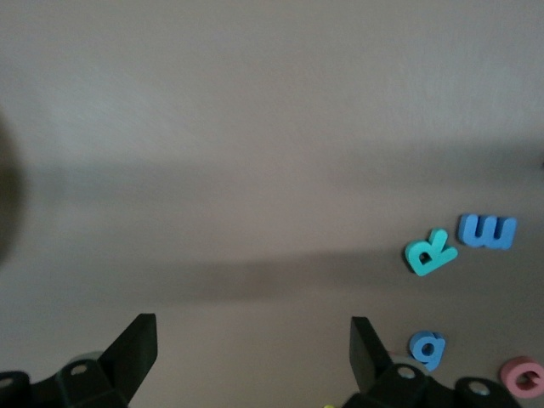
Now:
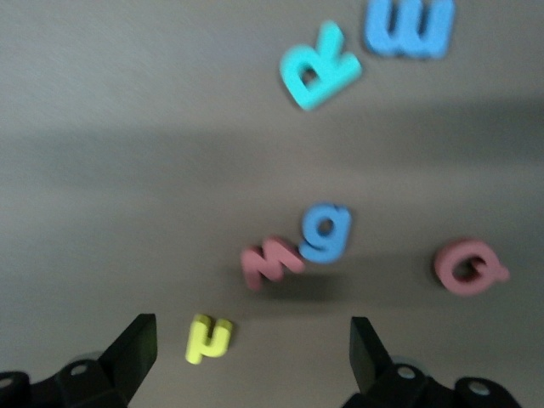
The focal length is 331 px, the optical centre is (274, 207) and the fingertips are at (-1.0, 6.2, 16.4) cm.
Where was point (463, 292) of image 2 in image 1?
[523, 396]
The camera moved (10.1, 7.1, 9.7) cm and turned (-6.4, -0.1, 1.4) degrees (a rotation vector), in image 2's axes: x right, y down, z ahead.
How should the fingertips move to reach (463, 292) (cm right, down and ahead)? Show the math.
In image 1: (523, 396)
Lens distortion: small
Corrected for the turn = (523, 396) rotated by (6.4, 0.1, -1.4) degrees = (514, 344)
Shift in y = 344 - 292 = 52 px
Pixels from centre = 344 - 207 = 137 px
Depth = (focal length · move down - pixels from centre · move ahead) / shift = (331 · 7.1 - 137 · 9.7) / 52 = (2350.1 - 1328.9) / 52 = 1021.2 / 52 = 19.6 cm
Right of the camera = (x - centre x) · depth / focal length = (463 - 274) · 19.6 / 331 = 11.2 cm
Down from the camera = (y - centre y) · depth / focal length = (292 - 207) · 19.6 / 331 = 5.0 cm
Offset = (right, down, depth) - fingertips = (11.2, 5.0, 19.6) - (-1.0, 6.2, 16.4) = (12.2, -1.2, 3.2) cm
Would the fingertips close on that exact spot? no
